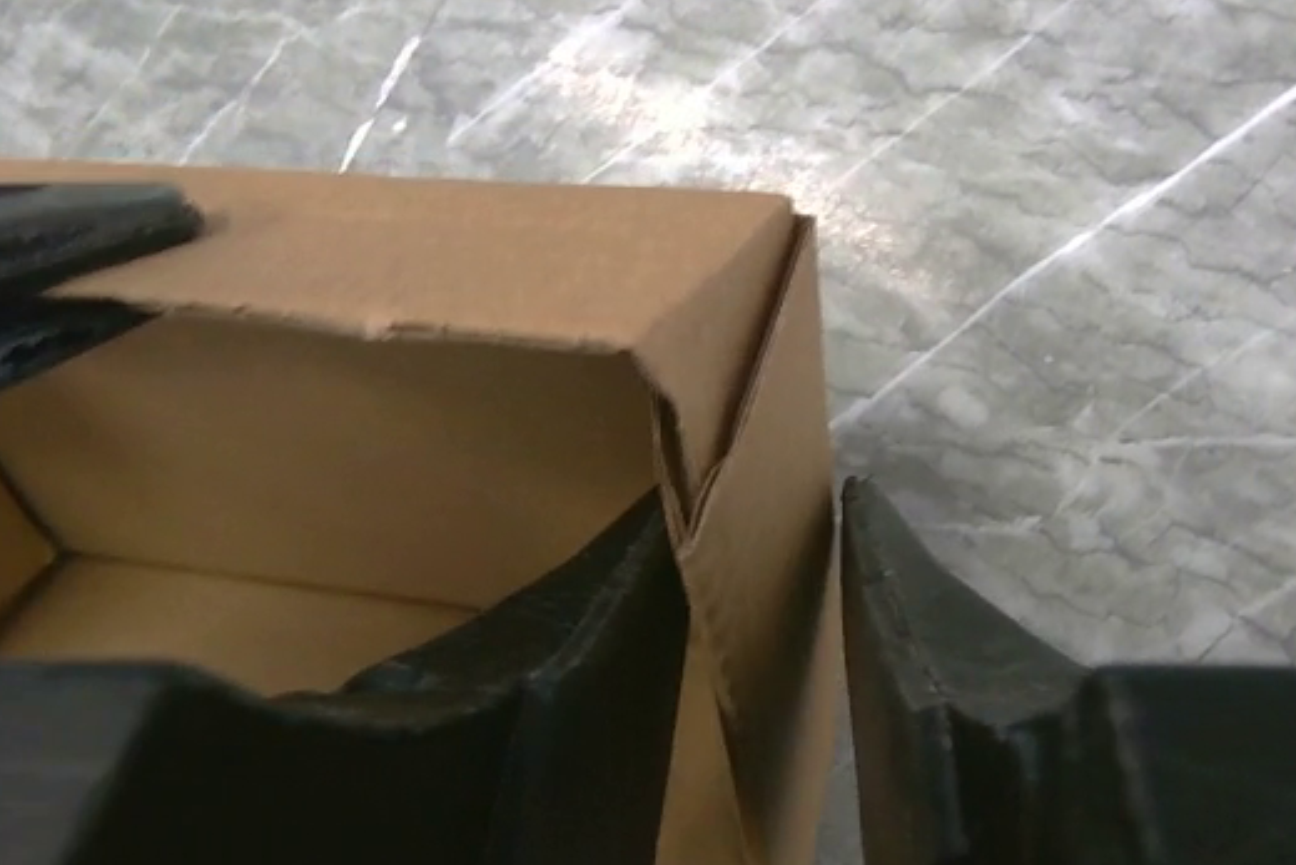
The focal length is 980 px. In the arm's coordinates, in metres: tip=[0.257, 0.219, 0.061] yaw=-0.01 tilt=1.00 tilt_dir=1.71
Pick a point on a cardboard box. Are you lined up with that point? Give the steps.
Cardboard box: pixel (395, 392)
Spot straight below the gripper: (833, 499)
Gap right in the image: about -0.062 m
Gap up in the image: about 0.018 m
Image right, in the arm's axes = (cos(yaw), sin(yaw)) = (cos(-0.01), sin(-0.01)) = (1.000, -0.010)
Image up, in the arm's axes = (-sin(yaw), cos(yaw)) = (0.010, 1.000)
Move = gap right * image right + gap up * image up = -0.062 * (1.000, -0.010) + 0.018 * (0.010, 1.000) = (-0.062, 0.019) m
Goal = tip + move = (0.257, 0.219) + (-0.062, 0.019) = (0.195, 0.238) m
Distance to move = sqrt((-0.062)^2 + 0.019^2) = 0.065 m
Lined up (within 0.02 m)? 0.065 >= 0.02, so no
